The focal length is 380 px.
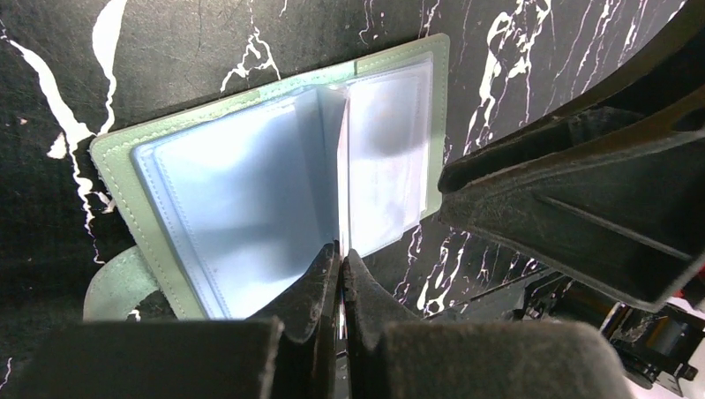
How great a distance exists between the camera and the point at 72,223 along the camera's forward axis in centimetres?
12.1

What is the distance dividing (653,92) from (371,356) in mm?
156

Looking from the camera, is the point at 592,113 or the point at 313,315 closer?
the point at 313,315

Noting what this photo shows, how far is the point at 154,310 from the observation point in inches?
5.93

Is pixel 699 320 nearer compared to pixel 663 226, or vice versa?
pixel 663 226

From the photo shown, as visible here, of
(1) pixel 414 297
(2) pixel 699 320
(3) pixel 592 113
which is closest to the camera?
(3) pixel 592 113

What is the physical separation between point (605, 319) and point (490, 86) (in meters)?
0.348

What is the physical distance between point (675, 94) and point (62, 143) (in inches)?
8.14

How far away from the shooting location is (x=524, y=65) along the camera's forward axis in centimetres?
24.8

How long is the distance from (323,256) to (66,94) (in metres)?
0.089

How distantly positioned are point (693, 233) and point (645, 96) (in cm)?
5.3

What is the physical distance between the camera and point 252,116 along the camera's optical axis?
14.4cm

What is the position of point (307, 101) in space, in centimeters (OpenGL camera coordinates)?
(-1.8, 4.0, -15.6)

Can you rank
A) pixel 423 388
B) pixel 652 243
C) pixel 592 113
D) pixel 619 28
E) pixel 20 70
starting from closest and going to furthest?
pixel 423 388 → pixel 20 70 → pixel 652 243 → pixel 592 113 → pixel 619 28

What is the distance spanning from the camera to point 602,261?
13.9 cm

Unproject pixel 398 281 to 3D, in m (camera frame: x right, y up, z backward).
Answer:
(0.030, -0.054, -0.253)

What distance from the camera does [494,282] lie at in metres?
0.357

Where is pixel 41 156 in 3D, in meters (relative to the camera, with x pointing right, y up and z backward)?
(-0.091, 0.013, -0.109)

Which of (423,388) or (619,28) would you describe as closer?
(423,388)

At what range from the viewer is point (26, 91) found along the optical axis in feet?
0.334

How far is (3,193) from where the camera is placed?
0.350 feet

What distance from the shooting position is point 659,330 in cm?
39.0

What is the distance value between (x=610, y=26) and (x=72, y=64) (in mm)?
357
